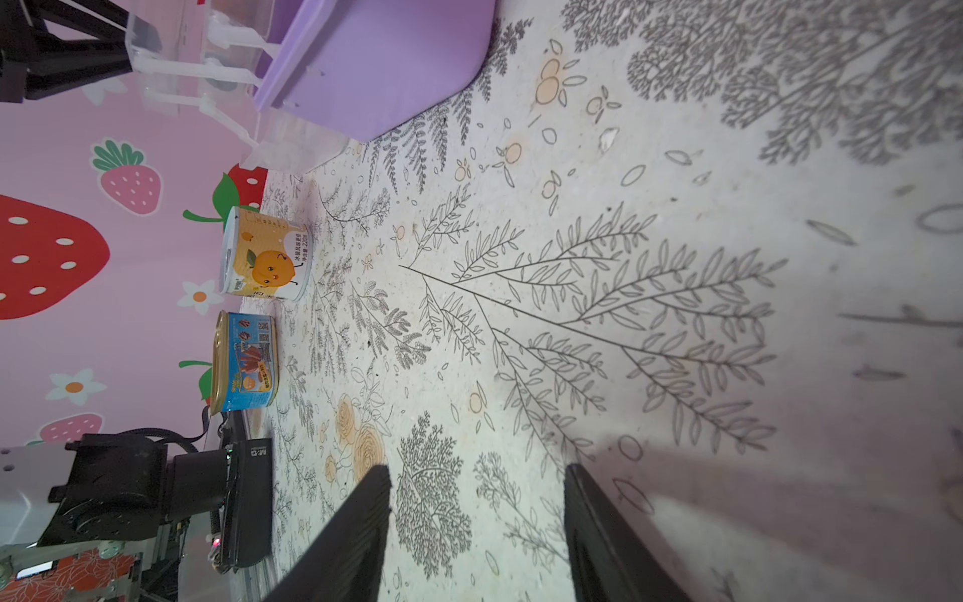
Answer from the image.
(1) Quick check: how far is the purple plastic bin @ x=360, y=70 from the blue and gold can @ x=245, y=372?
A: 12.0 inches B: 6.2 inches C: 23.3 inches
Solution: A
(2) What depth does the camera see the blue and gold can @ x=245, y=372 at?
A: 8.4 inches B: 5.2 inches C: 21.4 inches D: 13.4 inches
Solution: D
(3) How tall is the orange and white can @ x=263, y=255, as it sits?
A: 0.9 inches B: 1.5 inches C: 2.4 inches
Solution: C
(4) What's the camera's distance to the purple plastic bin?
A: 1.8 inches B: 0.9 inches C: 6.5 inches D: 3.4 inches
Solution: C
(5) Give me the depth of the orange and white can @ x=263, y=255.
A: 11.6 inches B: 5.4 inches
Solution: A
